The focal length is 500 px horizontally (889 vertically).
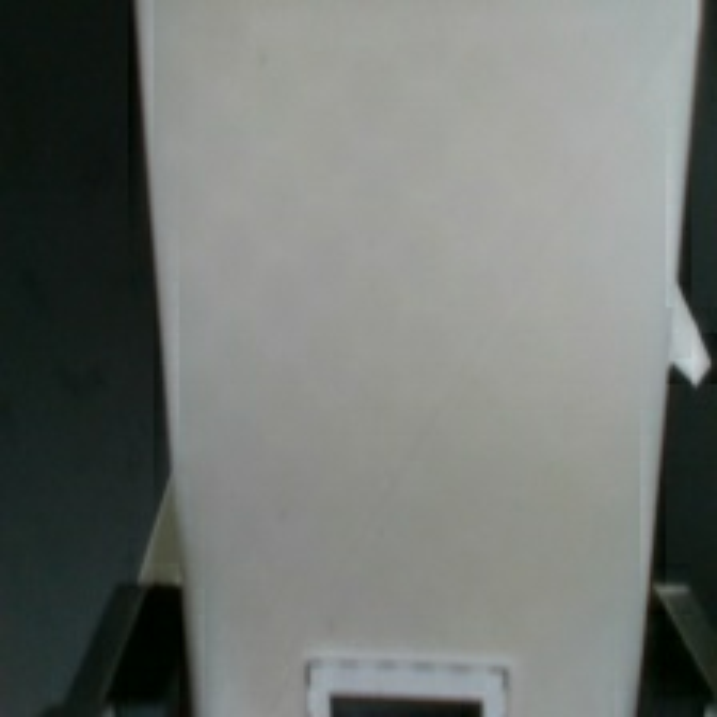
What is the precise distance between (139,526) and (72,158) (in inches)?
3.99

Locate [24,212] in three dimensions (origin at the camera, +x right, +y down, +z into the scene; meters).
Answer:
(-0.145, -0.034, 0.216)

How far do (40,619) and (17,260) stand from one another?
4.14 inches

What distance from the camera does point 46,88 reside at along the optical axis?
20.6 cm

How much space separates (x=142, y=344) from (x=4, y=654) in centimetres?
12.5

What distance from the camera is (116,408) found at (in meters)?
0.236

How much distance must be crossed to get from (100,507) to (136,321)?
58mm

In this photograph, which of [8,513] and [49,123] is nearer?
[49,123]

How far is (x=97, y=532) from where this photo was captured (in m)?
0.248

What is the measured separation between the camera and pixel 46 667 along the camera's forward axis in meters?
0.261

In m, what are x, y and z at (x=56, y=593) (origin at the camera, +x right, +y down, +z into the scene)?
(-0.153, 0.068, 0.253)

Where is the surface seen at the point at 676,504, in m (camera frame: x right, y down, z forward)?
(0.166, 0.045, 0.269)

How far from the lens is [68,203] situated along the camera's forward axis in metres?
0.216

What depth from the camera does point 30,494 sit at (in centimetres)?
24.1

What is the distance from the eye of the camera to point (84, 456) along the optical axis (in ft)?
0.786

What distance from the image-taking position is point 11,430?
0.769 feet

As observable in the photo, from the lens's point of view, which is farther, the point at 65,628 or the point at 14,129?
the point at 65,628

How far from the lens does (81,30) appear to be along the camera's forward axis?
0.203 m

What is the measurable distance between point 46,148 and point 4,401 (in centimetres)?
7.1

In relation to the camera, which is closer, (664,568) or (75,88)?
(75,88)

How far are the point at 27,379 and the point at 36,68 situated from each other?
7.9 cm
